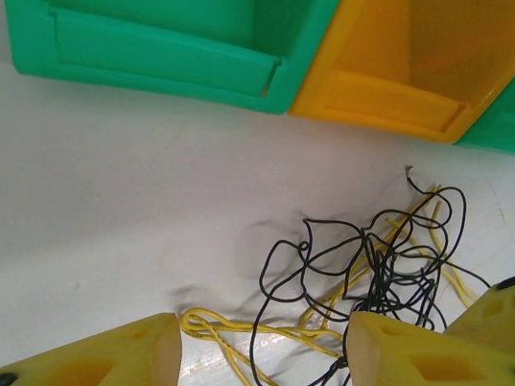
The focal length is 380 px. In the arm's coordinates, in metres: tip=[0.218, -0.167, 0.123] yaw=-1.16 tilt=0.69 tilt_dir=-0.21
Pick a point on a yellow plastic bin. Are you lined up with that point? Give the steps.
Yellow plastic bin: pixel (426, 40)
Spot straight below the gripper: (170, 280)
Gap right in the picture ≈ 0.165 m
Gap up in the picture ≈ 0.151 m
Picture right, in the arm's axes = (cos(yaw), sin(yaw)) = (cos(-1.16), sin(-1.16)) = (0.399, -0.917)
Picture up, in the arm's axes = (-sin(yaw), cos(yaw)) = (0.917, 0.399)
Move = gap right × picture right + gap up × picture up = 0.165 × (0.399, -0.917) + 0.151 × (0.917, 0.399) = (0.204, -0.091) m
Target = tip + move = (0.218, -0.167) + (0.204, -0.091) = (0.422, -0.258) m
Length of the move = √(0.204² + (-0.091)²) = 0.223 m
Lined up (within 0.02 m)? 0.223 ≥ 0.02, so no
